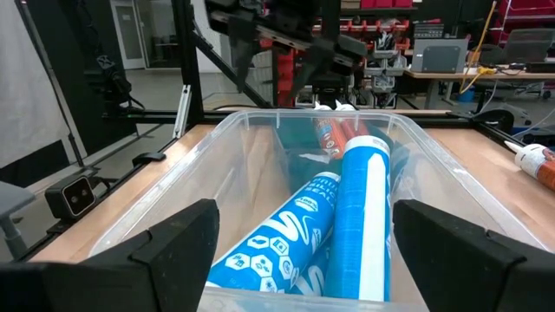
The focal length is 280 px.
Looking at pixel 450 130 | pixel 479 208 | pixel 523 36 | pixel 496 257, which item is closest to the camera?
pixel 496 257

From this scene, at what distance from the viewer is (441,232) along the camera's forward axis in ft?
0.252

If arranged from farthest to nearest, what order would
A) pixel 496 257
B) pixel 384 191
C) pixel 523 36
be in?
1. pixel 523 36
2. pixel 384 191
3. pixel 496 257

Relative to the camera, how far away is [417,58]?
2023mm

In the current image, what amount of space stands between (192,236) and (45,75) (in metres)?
2.938

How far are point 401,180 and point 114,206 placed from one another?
393 mm

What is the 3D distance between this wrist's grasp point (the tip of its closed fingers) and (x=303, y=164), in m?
0.231

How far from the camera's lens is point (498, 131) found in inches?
24.49

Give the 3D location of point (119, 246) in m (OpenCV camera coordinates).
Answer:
(-0.037, 0.021, 0.066)

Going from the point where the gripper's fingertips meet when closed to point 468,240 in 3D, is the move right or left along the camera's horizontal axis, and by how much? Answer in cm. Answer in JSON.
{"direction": "right", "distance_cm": 3.6}

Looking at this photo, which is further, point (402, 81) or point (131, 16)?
point (131, 16)

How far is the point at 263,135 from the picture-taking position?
0.334 m

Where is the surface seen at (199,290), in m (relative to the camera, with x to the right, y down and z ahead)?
(-0.024, 0.041, 0.086)

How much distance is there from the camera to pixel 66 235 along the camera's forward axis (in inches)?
14.10

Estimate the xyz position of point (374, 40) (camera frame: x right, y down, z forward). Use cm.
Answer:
(69.0, -83.8, 200.4)

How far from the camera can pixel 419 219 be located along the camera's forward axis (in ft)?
0.285

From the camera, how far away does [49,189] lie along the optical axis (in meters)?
0.363

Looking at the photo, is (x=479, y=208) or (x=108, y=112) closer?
(x=479, y=208)

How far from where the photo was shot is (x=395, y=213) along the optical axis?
10.2 cm

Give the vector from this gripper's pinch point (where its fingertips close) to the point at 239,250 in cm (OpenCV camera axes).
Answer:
(-3.3, 3.8, 6.1)

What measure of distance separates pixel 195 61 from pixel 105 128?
2.653 m

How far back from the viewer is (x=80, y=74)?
252.8cm

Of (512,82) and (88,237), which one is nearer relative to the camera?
(88,237)

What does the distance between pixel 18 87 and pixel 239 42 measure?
8.648ft

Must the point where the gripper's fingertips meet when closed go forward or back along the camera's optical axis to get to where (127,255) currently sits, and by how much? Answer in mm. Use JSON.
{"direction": "back", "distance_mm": 48}

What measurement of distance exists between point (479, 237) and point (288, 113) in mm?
259

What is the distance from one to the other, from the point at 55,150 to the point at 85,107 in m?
0.474
